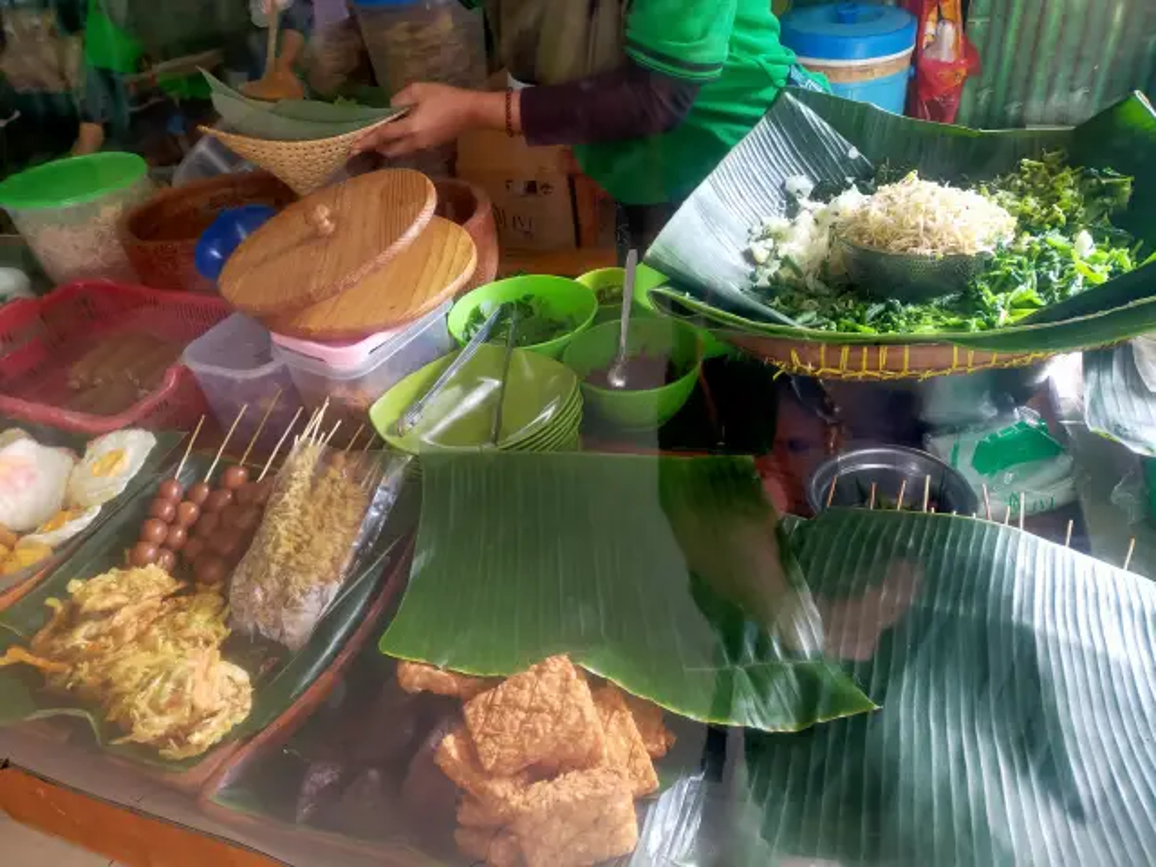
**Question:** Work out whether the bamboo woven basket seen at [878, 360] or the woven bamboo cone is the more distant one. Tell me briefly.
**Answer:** It's the woven bamboo cone.

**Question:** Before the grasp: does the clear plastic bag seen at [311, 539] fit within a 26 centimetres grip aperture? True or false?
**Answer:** True.

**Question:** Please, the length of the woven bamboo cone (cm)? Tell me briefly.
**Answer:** I'd guess 22.2 centimetres.

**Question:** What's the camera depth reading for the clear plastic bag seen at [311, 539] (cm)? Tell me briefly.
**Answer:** Roughly 111.7 centimetres from the viewpoint.

